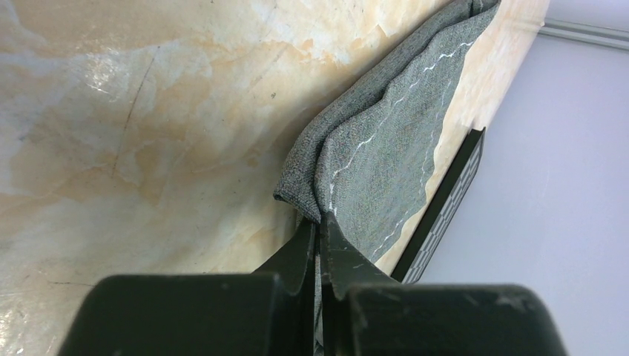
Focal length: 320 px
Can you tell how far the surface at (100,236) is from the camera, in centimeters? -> Approximately 9.6 cm.
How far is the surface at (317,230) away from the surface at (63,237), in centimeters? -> roughly 7.7 cm
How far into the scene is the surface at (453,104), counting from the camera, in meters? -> Approximately 0.373 m.
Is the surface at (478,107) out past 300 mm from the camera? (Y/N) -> Y.
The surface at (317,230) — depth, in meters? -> Roughly 0.119 m.
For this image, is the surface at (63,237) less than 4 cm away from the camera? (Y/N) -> N.
